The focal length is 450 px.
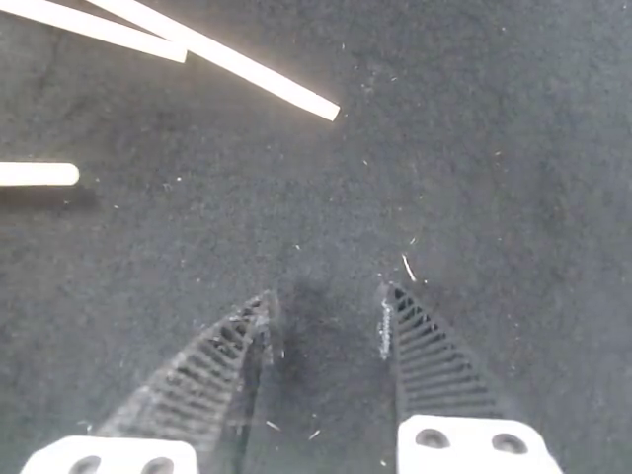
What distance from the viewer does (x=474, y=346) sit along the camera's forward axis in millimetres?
144

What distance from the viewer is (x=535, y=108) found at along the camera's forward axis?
15.4cm

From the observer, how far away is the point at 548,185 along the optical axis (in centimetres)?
15.2

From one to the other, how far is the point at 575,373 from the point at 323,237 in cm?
9.5

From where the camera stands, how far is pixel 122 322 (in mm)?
128

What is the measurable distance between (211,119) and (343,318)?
73mm

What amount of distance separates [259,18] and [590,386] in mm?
161

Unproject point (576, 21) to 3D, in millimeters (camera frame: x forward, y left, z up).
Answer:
(159, -95, 75)

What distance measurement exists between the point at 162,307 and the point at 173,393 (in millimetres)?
41

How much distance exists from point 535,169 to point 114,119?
135 millimetres

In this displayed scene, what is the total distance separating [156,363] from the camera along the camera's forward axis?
0.128m

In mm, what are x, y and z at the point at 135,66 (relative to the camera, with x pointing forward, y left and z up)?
(133, 52, 49)

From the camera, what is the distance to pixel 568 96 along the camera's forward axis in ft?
0.513

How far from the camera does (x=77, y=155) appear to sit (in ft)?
0.423

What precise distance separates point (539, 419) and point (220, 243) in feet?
0.382

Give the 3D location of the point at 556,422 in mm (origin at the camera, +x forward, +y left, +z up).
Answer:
(146, -80, -62)

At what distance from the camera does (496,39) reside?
15.4cm

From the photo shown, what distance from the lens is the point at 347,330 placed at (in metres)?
0.138
